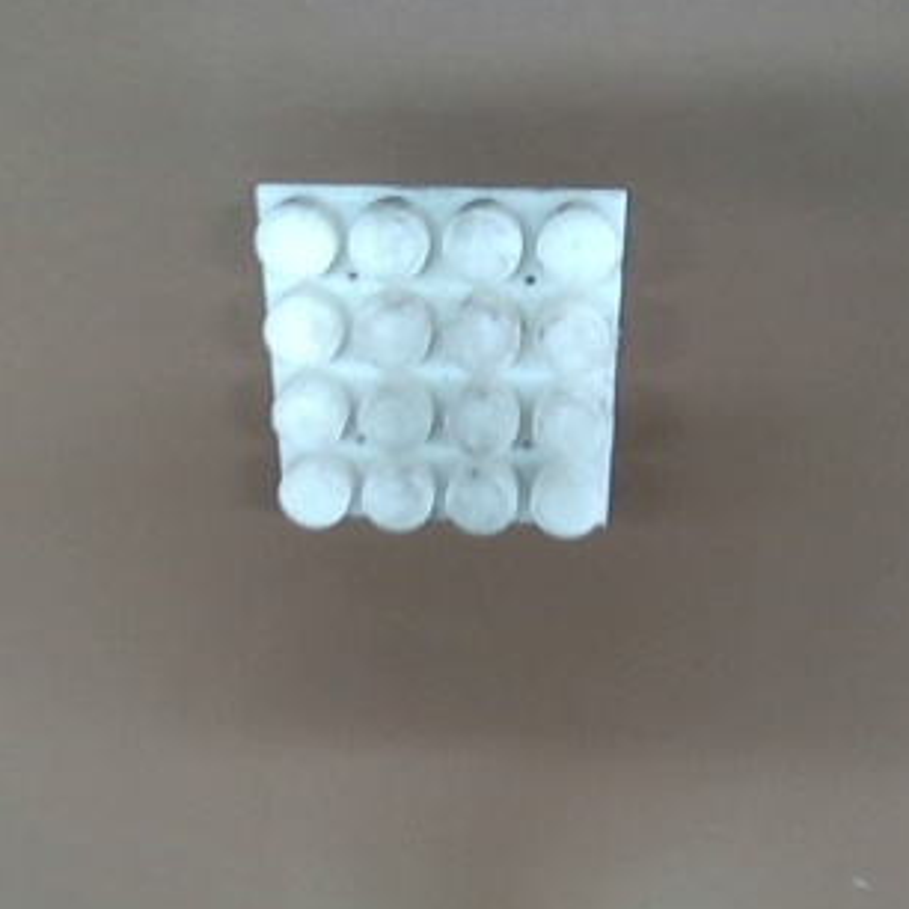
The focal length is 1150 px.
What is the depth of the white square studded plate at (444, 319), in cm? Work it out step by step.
Real span ≈ 12.1 cm
Edges: (271, 356), (612, 364)
Apparent span = √((612 - 271)² + (364 - 356)²) = 341 px
Depth = focal length · real span / apparent span = 1150 · 12.1 / 341 = 40.8 cm
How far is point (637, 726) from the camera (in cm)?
50.5
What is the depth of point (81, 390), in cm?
44.9
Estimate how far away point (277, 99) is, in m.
0.391
